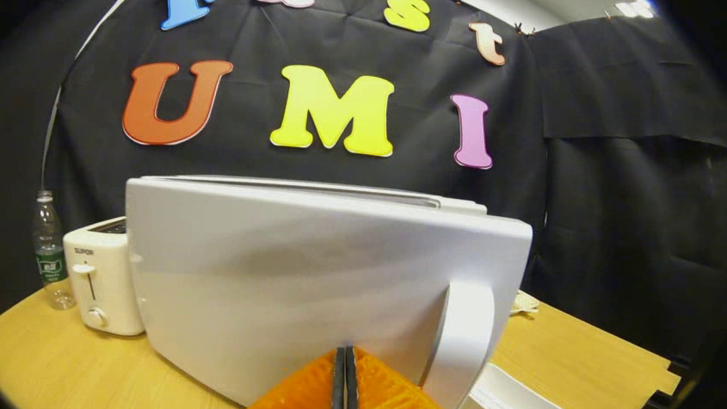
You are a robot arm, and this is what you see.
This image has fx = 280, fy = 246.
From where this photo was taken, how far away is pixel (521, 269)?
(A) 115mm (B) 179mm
A

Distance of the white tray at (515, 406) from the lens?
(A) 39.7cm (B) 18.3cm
B

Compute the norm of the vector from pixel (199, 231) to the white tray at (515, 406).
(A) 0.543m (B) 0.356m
B

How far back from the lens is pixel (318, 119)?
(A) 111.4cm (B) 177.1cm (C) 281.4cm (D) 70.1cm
D

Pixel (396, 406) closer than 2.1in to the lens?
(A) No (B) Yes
A

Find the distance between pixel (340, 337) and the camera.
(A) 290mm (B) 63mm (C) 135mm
C

